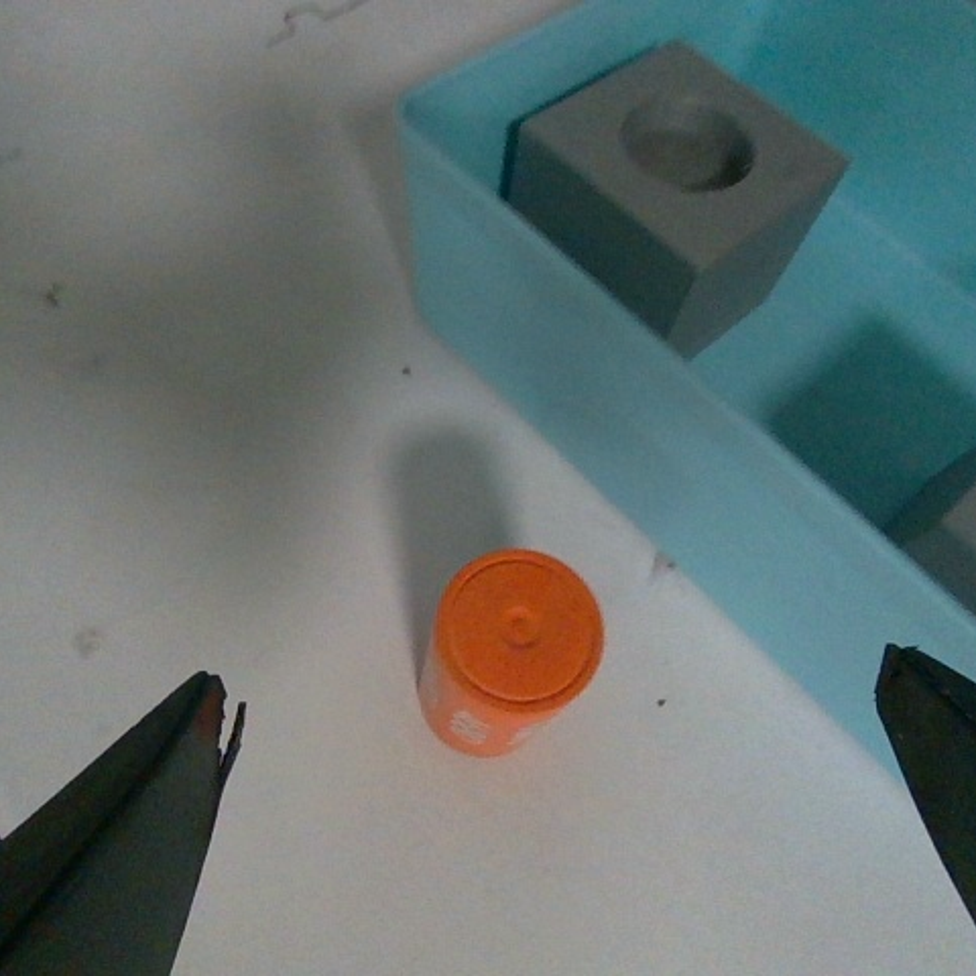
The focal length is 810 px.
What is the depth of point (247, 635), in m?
0.29
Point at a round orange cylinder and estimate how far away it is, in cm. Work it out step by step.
Position in the image: (515, 651)
Edges: (445, 593), (562, 709)
Size in the image = sqrt((562 - 445)^2 + (709 - 593)^2) = 165 px
Actual size: about 4.2 cm
Distance from the camera = focal length * actual size / size in the image = 810 * 4.2 / 165 = 20.6 cm
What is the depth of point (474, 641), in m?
0.21
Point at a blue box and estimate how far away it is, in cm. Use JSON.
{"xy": [938, 299], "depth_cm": 38.1}
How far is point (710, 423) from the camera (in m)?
0.23
